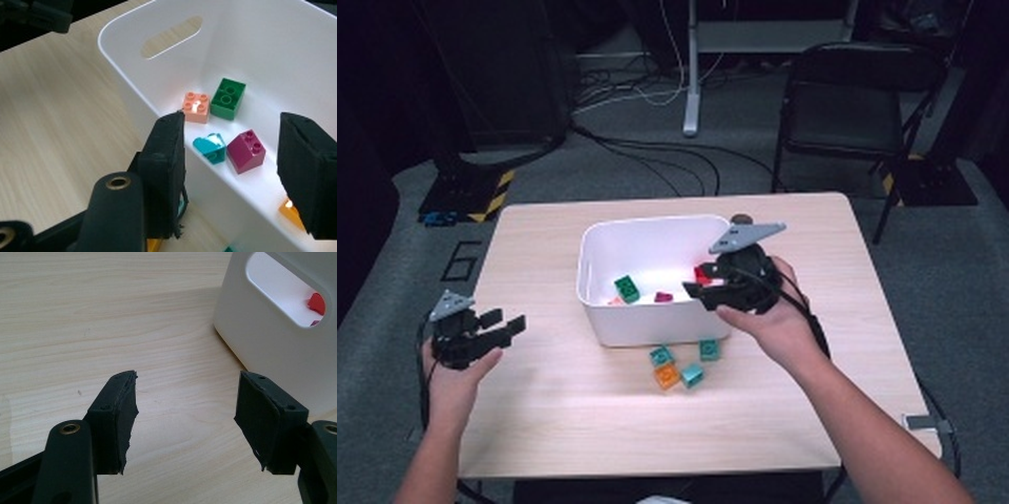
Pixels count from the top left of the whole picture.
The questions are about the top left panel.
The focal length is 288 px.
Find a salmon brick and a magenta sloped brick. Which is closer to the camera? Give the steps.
Salmon brick: at (196, 107), depth ≈ 35.0 cm
Magenta sloped brick: at (246, 150), depth ≈ 30.2 cm
Comparison: 30.2 < 35.0
Closer to the camera: magenta sloped brick
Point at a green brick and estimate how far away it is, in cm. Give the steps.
Position in the image: (229, 98)
Opposite edges: (220, 118), (233, 80)
Span in the image = sqrt((233 - 220)^2 + (118 - 80)^2) = 40 px
Real span ≈ 5.2 cm
Distance = focal length * real span / span in the image = 288 * 5.2 / 40 = 37.4 cm
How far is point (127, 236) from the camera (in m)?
0.052
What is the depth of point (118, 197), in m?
0.062
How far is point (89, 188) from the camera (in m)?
0.314
